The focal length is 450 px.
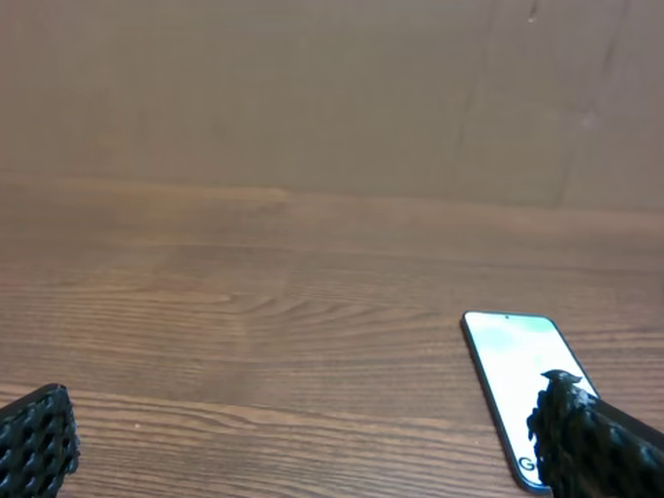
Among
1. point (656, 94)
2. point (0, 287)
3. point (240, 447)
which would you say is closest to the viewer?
point (240, 447)

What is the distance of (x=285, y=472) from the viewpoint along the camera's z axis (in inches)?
10.28

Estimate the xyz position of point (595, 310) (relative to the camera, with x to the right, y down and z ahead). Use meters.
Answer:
(0.238, 0.056, 0.429)

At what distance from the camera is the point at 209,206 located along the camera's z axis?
55.9 centimetres

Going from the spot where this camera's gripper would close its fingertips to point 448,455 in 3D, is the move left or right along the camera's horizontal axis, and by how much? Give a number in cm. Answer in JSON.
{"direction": "right", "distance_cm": 8.1}

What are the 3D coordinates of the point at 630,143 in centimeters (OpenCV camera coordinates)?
(37.5, -13.4, 60.0)

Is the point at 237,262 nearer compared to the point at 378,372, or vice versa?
the point at 378,372

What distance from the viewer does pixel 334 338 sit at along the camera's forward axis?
0.366m

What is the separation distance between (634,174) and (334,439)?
1.834ft

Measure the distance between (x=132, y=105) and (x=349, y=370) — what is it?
1.500ft

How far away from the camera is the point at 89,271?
0.418 m

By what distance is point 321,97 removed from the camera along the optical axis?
570 mm

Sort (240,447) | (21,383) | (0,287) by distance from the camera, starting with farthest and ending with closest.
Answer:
(0,287), (21,383), (240,447)

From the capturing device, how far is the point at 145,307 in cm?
37.8

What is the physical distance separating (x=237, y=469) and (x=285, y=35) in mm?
475

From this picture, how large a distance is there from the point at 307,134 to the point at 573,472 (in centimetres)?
54.6

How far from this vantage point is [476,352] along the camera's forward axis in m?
0.356

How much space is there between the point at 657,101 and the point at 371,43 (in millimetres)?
354

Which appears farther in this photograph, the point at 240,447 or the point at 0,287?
the point at 0,287

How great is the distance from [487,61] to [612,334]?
0.337m

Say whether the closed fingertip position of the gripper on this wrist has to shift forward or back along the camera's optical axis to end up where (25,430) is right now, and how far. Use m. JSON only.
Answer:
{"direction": "back", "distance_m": 0.026}

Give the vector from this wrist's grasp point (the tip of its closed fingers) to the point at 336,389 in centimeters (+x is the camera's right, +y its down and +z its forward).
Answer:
(1.2, 6.6, 22.5)

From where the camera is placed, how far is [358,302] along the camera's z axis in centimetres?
41.1

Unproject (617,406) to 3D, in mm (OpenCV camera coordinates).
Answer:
(199, 110, 331)

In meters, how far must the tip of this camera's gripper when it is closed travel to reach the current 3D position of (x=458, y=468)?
0.222

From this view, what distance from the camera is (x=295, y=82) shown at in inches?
22.08

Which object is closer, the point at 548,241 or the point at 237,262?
the point at 237,262
